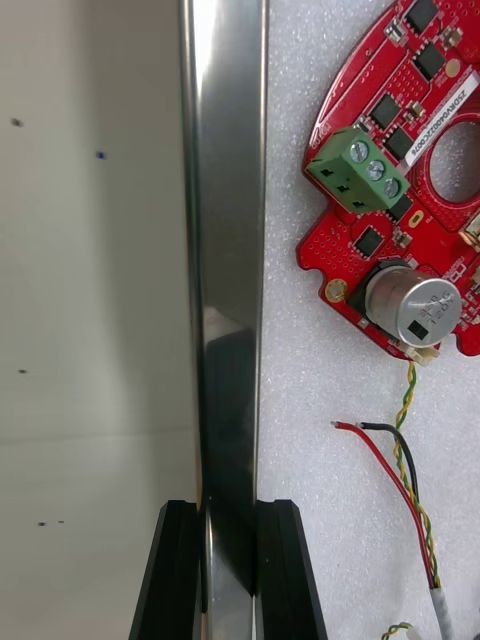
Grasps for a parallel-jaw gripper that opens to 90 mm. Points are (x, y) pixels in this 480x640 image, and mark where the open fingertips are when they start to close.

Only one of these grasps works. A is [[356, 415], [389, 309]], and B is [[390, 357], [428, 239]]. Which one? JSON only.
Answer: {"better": "B", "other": "finger_hits_object"}

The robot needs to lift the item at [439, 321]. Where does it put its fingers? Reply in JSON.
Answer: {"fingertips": [[370, 356], [440, 242]]}

